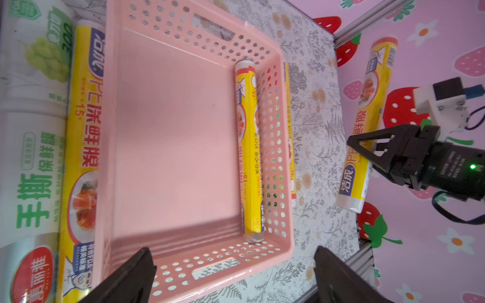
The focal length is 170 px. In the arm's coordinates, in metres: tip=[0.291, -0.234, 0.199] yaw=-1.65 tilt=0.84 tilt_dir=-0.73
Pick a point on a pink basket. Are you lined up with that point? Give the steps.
Pink basket: at (169, 207)
Going straight down, the gripper lands at: (167, 212)
Error right in the picture ~ 0.003 m
Error up in the picture ~ 0.005 m
Picture right, in the arm's axes = (cos(yaw), sin(yaw)) = (cos(-1.65), sin(-1.65)) = (-0.079, -0.997)
Picture up, in the arm's axes = (-sin(yaw), cos(yaw)) = (0.997, -0.079)
Move = error right * picture right + error up * picture up = 0.003 * (-0.079, -0.997) + 0.005 * (0.997, -0.079) = (0.005, -0.003) m
Goal = tip + move = (0.291, -0.234) + (0.005, -0.003) = (0.296, -0.237) m
Length of the move = sqrt(0.005**2 + (-0.003)**2) = 0.006 m
Lined up (within 0.02 m)? 0.006 < 0.02, so yes
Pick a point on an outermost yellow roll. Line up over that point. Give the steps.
Outermost yellow roll: at (357, 167)
Going straight down, the gripper lands at: (167, 212)
Error right in the picture ~ 0.278 m
Error up in the picture ~ 0.061 m
Picture right, in the arm's axes = (cos(yaw), sin(yaw)) = (cos(-1.65), sin(-1.65)) = (-0.079, -0.997)
Picture up, in the arm's axes = (-sin(yaw), cos(yaw)) = (0.997, -0.079)
Move = error right * picture right + error up * picture up = 0.278 * (-0.079, -0.997) + 0.061 * (0.997, -0.079) = (0.039, -0.282) m
Goal = tip + move = (0.291, -0.234) + (0.039, -0.282) = (0.330, -0.516) m
Length of the move = sqrt(0.039**2 + (-0.282)**2) = 0.285 m
Lined up to begin with (within 0.02 m)? 0.285 >= 0.02, so no
